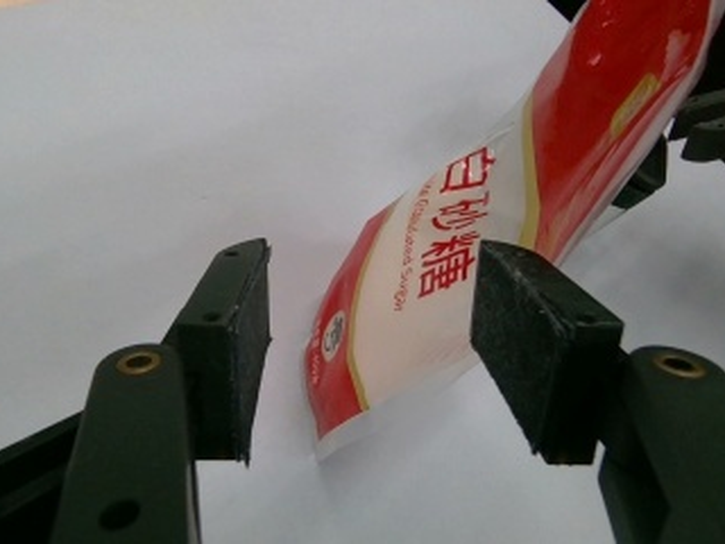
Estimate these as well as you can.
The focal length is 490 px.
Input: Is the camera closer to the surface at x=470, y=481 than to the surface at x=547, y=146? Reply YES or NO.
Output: NO
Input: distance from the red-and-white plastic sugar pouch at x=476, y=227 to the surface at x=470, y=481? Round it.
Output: Roughly 14 cm
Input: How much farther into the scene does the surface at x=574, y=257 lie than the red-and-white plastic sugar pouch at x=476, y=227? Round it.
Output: Roughly 20 cm
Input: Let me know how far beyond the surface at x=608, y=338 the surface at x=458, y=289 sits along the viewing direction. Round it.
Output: Roughly 7 cm
